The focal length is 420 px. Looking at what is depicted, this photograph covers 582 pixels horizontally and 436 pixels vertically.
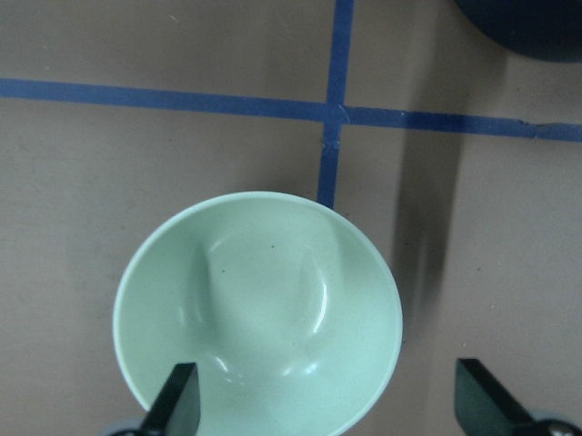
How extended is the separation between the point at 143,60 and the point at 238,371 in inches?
7.19

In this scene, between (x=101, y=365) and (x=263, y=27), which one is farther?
(x=101, y=365)

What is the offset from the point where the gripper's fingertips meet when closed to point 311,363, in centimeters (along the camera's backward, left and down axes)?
(-8.5, 0.2, 2.7)

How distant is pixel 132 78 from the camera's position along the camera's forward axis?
0.741 ft

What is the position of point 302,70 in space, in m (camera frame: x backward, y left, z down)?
(-0.227, -0.003, -0.078)

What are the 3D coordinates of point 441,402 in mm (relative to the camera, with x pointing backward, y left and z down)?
(-267, -92, 120)

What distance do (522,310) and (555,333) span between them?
0.028 metres

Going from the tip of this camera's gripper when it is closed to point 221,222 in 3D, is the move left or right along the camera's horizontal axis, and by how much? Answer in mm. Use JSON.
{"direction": "left", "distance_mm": 50}

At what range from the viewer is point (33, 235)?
9.52 inches

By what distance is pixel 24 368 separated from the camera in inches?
10.16

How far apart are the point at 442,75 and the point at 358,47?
0.048m

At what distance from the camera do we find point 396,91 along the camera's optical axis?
0.230m

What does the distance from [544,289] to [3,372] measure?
336mm

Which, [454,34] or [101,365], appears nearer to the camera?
[454,34]

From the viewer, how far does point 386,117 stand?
0.762 ft

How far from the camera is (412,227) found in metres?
0.244

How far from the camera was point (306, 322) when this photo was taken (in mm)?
249

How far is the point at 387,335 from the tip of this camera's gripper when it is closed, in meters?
0.054

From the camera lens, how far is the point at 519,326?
25.8 cm

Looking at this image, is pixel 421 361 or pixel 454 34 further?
pixel 421 361

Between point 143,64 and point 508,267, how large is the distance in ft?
0.781

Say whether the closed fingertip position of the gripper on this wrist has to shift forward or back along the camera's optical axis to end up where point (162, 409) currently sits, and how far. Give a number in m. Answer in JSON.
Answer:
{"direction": "back", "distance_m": 0.045}

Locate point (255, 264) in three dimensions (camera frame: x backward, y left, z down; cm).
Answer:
(-24.5, 2.4, 2.9)

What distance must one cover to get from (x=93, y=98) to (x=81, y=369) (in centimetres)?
16.3

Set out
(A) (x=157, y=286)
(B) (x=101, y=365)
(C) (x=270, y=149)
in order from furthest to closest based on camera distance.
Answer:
(B) (x=101, y=365), (C) (x=270, y=149), (A) (x=157, y=286)

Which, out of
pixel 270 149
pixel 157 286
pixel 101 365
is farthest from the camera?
pixel 101 365

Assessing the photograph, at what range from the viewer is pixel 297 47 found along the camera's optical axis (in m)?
0.224
